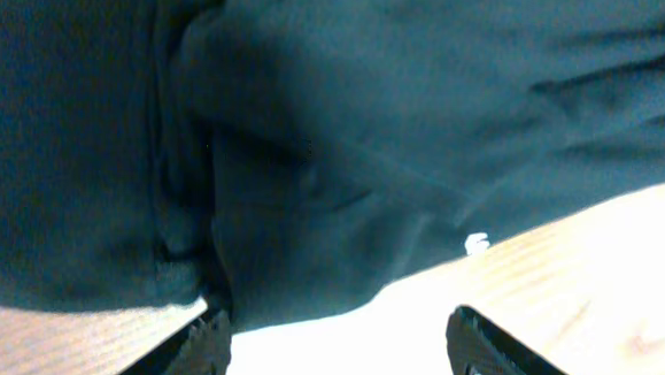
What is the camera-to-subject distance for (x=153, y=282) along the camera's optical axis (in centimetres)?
15.5

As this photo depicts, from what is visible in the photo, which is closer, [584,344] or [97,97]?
[97,97]

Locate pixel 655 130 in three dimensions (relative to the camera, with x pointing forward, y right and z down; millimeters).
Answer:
(221, 196, -35)

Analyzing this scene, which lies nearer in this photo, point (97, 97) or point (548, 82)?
point (97, 97)

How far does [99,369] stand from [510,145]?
0.714 ft

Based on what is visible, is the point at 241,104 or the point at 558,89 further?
the point at 558,89

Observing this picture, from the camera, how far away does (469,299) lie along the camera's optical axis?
196 mm

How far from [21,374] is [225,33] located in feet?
0.522

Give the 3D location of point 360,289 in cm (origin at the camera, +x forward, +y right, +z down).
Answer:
(17.6, 1.3, 4.8)

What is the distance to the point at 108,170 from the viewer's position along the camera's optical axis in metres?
0.153

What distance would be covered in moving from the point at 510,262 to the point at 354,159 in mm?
106

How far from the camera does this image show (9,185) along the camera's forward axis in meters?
0.144

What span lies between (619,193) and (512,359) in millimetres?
212

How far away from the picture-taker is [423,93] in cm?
18.5

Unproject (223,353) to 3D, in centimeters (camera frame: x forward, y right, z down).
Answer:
(9.2, -2.7, 4.1)

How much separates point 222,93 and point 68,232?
0.082 metres

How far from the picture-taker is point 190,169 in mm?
162

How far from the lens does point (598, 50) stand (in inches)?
8.36

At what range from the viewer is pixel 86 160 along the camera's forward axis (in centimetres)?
15.1

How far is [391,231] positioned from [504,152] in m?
0.075

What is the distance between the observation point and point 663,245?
0.762 ft
